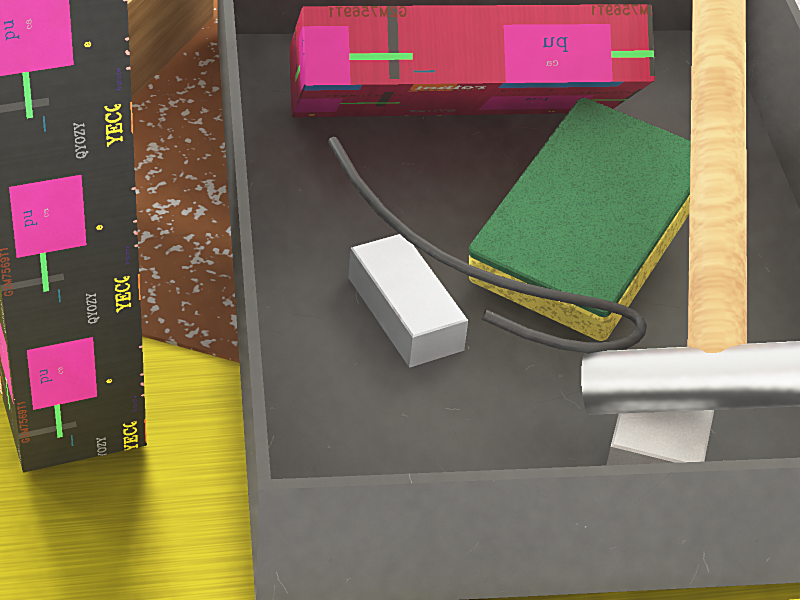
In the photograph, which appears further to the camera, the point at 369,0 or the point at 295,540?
the point at 369,0

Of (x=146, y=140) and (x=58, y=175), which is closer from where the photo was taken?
(x=58, y=175)

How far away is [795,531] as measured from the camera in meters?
0.71

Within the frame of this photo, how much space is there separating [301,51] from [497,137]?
0.13 m

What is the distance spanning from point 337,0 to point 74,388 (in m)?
0.34

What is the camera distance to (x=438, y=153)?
0.93 m

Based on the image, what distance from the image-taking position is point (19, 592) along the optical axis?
71.0 cm

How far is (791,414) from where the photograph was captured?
80.6cm

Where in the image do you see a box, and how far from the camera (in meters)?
(467, 59), 0.857 meters

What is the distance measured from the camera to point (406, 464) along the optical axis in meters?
0.77

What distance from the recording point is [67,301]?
0.69 meters

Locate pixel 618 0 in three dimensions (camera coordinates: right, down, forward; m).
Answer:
(0.125, -0.171, 1.005)

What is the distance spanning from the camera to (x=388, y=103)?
906mm

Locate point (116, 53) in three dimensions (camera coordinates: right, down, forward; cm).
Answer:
(-10.0, -8.7, 62.2)

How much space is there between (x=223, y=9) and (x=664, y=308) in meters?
0.27

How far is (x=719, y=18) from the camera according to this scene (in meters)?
0.81

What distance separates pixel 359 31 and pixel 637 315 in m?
0.20

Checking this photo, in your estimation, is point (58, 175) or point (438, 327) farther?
point (438, 327)
